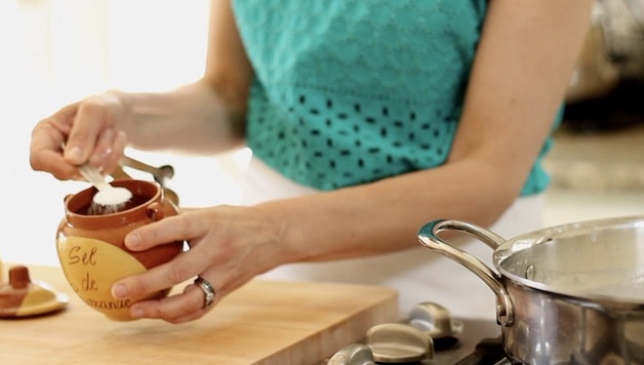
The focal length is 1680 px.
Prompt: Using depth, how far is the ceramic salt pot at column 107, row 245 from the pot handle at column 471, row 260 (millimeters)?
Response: About 346 millimeters, straight-line.

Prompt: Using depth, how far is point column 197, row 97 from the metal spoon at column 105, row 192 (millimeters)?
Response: About 463 millimeters, straight-line.

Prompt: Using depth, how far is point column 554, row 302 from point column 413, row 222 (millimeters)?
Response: About 432 millimeters, straight-line.

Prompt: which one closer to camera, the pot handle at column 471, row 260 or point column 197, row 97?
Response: Closer: the pot handle at column 471, row 260

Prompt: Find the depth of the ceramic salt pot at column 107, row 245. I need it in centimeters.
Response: Roughly 150.7 centimeters from the viewpoint.

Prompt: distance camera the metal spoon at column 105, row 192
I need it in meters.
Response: Estimated at 1.565 meters.

